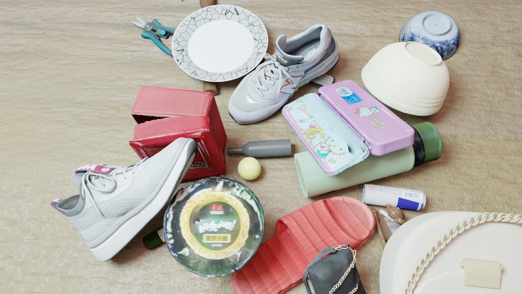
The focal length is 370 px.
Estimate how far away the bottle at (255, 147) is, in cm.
66.3
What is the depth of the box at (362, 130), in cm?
61.9
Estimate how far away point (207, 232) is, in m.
0.51
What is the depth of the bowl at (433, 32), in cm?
72.5
